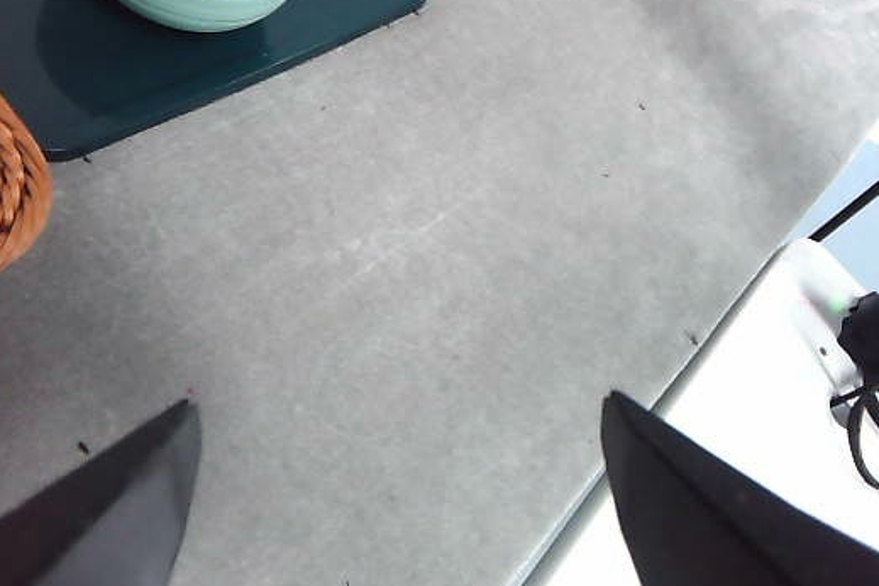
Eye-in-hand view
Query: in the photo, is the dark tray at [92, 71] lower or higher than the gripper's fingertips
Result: Higher.
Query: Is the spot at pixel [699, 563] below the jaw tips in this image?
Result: Yes.
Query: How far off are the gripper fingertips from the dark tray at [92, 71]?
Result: 28.7 cm.
